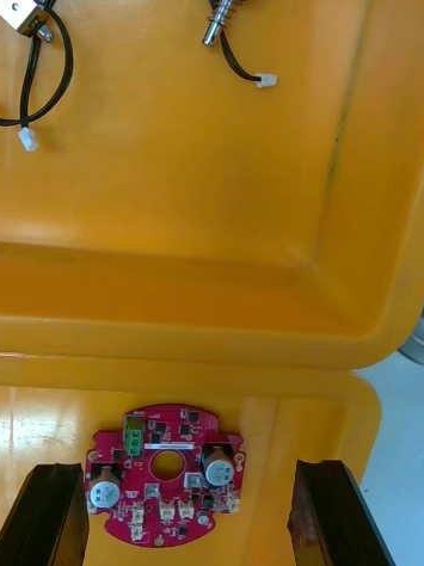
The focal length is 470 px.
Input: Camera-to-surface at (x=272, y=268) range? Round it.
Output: 24 cm.
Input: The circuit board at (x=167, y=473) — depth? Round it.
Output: 28 cm.
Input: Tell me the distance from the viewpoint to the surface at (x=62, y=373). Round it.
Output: 18 cm.
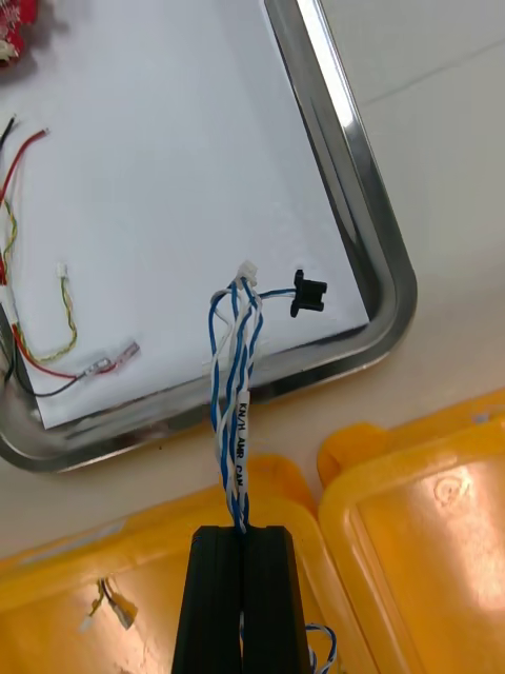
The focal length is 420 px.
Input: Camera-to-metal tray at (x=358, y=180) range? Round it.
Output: 21 cm.
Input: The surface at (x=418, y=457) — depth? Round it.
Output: 19 cm.
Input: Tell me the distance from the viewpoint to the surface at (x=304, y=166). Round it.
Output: 23 cm.
